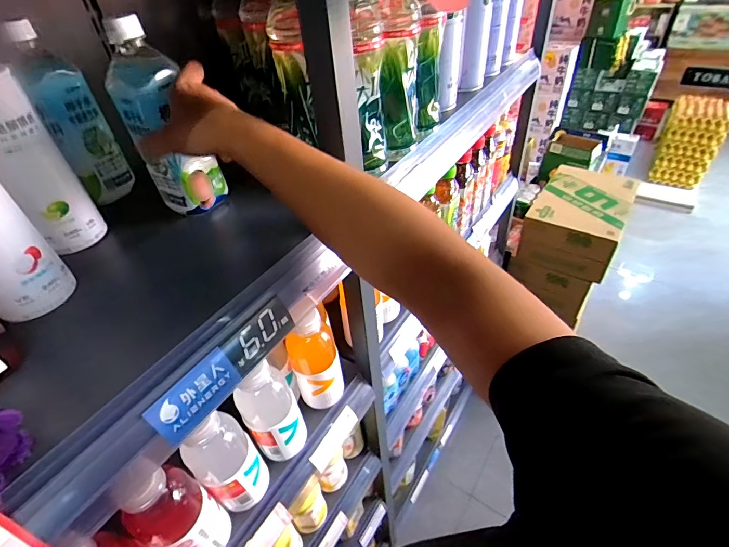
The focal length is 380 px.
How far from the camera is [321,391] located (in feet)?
1.76

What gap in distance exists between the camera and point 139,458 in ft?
1.17

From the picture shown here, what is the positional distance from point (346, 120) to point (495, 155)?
623 millimetres

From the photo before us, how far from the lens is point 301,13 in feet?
0.97

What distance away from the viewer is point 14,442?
243 millimetres

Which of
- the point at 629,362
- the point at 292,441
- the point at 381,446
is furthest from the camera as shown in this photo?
the point at 629,362

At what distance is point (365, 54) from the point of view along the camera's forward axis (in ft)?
1.30

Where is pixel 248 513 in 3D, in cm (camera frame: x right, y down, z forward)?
(-14.6, 30.2, 47.7)

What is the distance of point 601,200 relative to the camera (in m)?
1.13

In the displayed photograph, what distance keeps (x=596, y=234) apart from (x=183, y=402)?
1100 mm

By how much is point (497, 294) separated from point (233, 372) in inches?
8.88

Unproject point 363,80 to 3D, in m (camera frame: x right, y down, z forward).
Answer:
(-0.001, -0.206, 0.407)

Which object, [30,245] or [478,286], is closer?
[478,286]

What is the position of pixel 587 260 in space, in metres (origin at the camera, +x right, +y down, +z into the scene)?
(0.617, -0.035, 1.050)

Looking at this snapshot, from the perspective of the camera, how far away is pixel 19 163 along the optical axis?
13.87 inches

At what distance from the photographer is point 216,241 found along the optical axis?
48.7 centimetres

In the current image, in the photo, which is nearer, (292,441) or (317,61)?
(317,61)

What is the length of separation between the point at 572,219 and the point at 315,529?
102.5 cm

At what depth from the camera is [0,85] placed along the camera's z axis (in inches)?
12.91

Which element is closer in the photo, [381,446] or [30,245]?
[30,245]

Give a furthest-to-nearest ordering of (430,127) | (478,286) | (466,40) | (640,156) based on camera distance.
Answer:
1. (640,156)
2. (466,40)
3. (430,127)
4. (478,286)

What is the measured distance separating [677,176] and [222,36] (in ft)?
7.17
